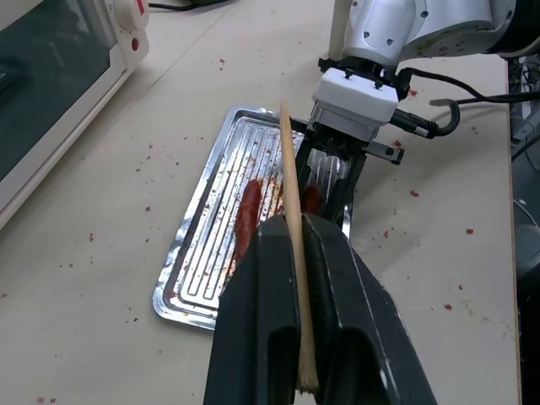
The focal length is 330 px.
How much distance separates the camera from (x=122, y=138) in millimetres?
332

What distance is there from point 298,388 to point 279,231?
0.034 m

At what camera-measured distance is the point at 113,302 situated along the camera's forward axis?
24.2 cm

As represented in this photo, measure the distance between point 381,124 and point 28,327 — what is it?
28.3 cm

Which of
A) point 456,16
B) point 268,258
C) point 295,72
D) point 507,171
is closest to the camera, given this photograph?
point 268,258

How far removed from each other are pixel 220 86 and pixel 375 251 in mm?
255

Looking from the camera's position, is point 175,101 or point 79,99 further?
point 175,101

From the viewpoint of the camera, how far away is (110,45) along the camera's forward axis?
12.62 inches

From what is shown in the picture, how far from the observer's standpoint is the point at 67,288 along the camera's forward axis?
0.817 ft

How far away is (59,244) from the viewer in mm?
270

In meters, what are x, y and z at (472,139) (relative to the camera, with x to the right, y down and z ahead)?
(0.221, -0.069, 0.352)

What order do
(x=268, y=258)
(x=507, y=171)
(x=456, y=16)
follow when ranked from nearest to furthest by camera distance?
(x=268, y=258) < (x=456, y=16) < (x=507, y=171)

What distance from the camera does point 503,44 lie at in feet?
0.831

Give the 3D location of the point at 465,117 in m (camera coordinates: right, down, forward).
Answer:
(0.225, -0.097, 0.372)

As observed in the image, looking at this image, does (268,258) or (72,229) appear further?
(72,229)

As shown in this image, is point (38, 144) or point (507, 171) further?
point (507, 171)

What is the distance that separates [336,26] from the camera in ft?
1.314

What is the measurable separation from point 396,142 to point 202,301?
247mm

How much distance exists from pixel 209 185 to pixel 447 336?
0.221 meters

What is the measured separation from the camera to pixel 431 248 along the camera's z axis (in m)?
0.273

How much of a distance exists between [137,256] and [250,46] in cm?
31.6

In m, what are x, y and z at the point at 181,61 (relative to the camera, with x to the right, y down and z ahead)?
(-0.105, -0.178, 0.414)

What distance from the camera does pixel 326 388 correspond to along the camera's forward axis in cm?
6.5
